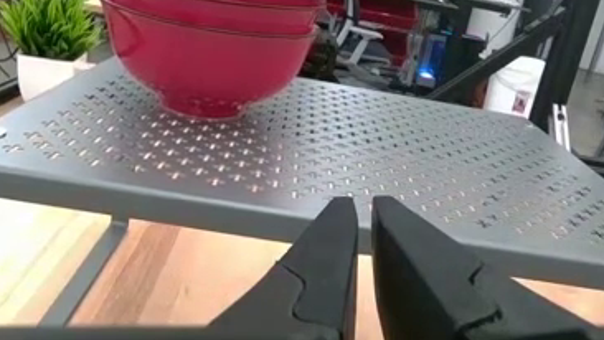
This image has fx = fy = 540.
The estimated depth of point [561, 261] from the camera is 20.8 cm.
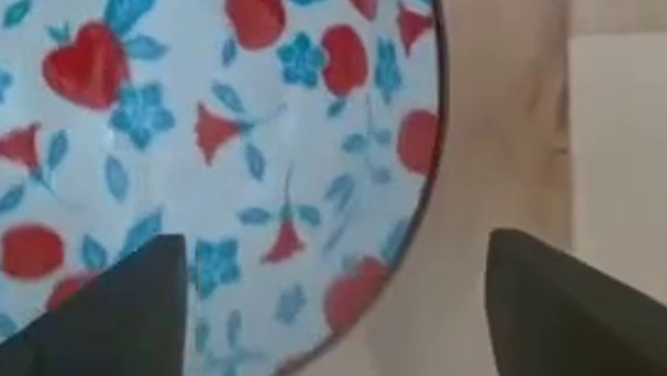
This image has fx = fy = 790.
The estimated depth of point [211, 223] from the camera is 17.9 cm.
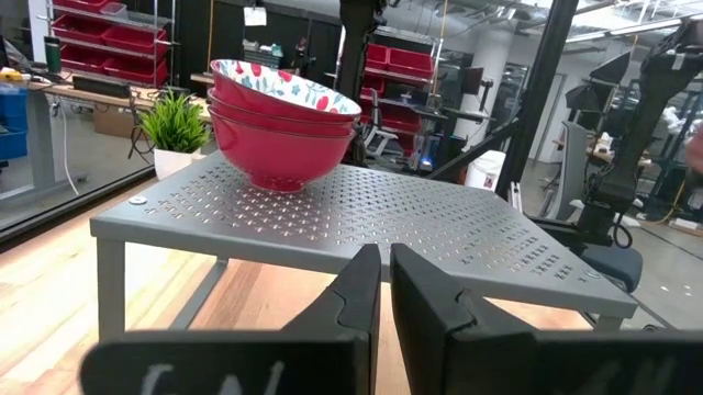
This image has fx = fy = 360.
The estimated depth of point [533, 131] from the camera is 72.6 cm.
